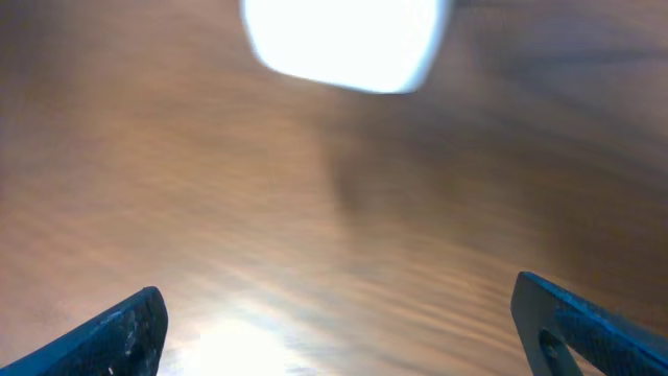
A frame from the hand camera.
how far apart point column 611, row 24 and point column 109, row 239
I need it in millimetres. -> 342 millimetres.
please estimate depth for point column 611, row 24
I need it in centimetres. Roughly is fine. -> 21 centimetres.
